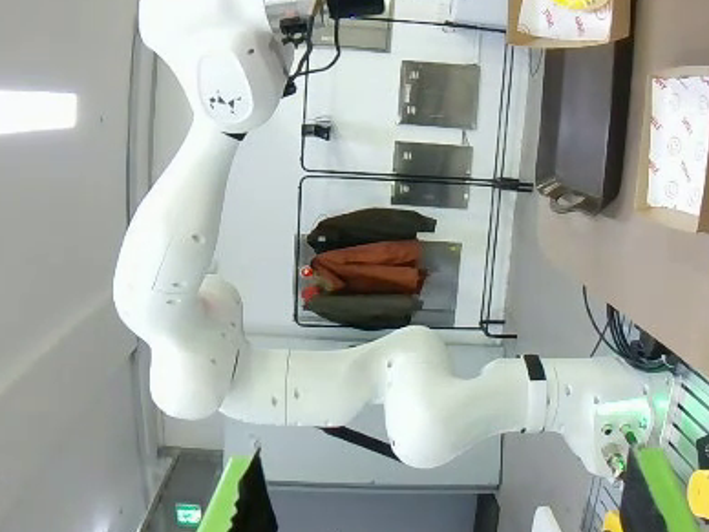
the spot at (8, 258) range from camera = 8.7 ft
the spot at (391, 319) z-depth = 14.1 ft
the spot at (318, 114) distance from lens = 14.6 ft
